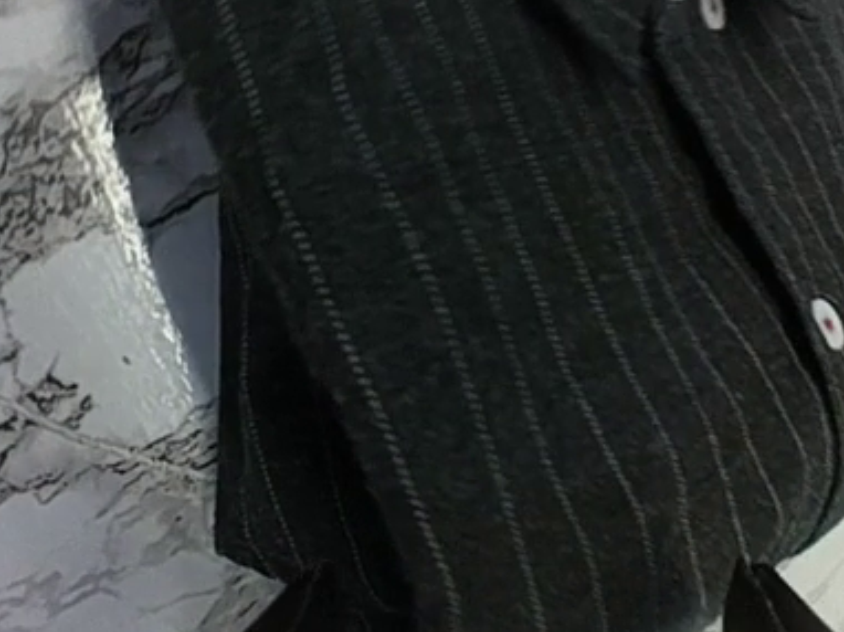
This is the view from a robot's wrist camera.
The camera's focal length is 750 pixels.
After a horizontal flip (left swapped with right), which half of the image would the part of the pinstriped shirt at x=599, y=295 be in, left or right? left
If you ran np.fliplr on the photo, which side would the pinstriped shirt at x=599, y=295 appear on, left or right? left
